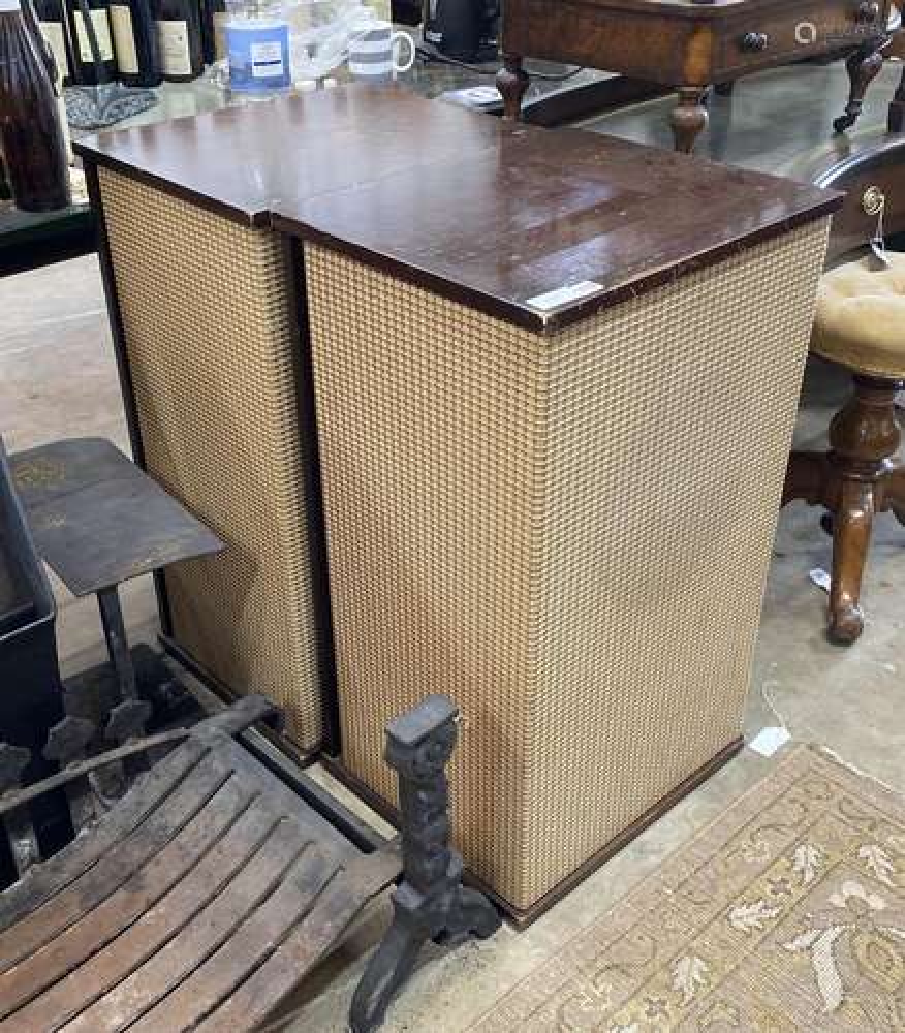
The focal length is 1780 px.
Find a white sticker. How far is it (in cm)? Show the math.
Pixel: (565, 296)
Edge pixels: (527, 304), (602, 284)
Span in pixels = √((602 − 527)² + (304 − 284)²) = 78 px
True span ≈ 7.0 cm
Distance from the camera = focal length × true span / span in pixels = 1780 × 7.0 / 78 = 159.7 cm
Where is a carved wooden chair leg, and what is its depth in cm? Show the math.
Pixel: (850, 558)
Edge pixels: (841, 641), (856, 482)
Span in pixels = √((856 − 841)² + (641 − 482)²) = 160 px
True span ≈ 22.4 cm
Distance from the camera = focal length × true span / span in pixels = 1780 × 22.4 / 160 = 249.2 cm
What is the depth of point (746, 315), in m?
1.82
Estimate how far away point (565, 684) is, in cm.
186.1
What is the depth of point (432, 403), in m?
1.76
